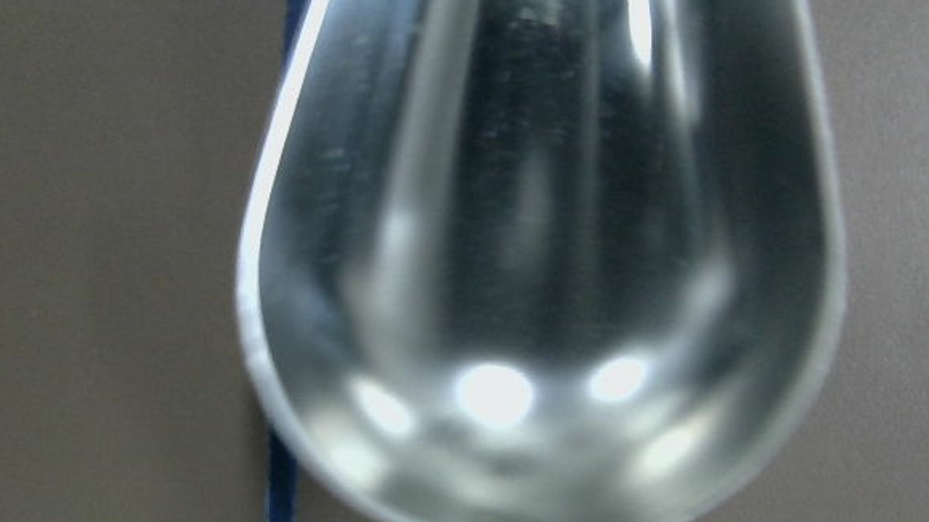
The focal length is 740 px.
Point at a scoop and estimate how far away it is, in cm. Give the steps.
Location: (543, 259)
Opposite edges: (246, 356), (830, 356)
Size in pixels = 830 - 246 = 584 px
Real size ≈ 11.9 cm
Depth = focal length × real size / size in pixels = 740 × 11.9 / 584 = 15.1 cm
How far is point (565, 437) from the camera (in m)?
0.133
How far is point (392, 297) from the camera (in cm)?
13.7
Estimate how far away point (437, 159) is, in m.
0.141
